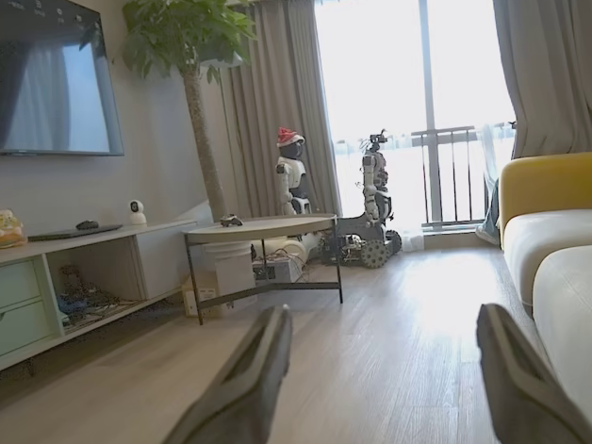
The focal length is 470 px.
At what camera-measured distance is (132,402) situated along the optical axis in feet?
5.160

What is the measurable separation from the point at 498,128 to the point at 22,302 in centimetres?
303.0

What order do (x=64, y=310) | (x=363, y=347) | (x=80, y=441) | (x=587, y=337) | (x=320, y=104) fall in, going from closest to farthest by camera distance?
(x=587, y=337), (x=80, y=441), (x=363, y=347), (x=64, y=310), (x=320, y=104)

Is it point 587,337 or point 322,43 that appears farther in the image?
point 322,43

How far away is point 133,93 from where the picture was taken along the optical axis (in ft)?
9.403

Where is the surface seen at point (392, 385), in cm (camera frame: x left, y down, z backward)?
(-29.2, 49.6, -137.9)

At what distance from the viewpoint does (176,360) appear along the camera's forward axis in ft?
6.192

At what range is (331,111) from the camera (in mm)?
3790

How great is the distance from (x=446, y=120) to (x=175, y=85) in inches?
77.37

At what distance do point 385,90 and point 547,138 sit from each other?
1333 millimetres

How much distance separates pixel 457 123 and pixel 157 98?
213.5cm

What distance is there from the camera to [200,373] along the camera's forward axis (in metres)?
1.727

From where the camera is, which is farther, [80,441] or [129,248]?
[129,248]

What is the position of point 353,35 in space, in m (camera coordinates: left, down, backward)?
(-0.461, -1.482, -3.759)

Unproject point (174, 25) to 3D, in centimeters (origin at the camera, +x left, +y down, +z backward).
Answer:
(67.1, -111.6, -287.2)

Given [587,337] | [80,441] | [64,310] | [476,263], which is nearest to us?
[587,337]

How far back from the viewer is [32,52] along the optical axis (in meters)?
2.223

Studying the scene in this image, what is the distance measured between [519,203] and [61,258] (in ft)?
7.591

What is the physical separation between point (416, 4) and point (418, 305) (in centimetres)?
262.0

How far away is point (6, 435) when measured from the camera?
148.7 centimetres

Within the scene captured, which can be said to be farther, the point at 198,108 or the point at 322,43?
the point at 322,43

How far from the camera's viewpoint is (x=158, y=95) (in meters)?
3.068

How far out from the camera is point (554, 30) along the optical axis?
3.005 m
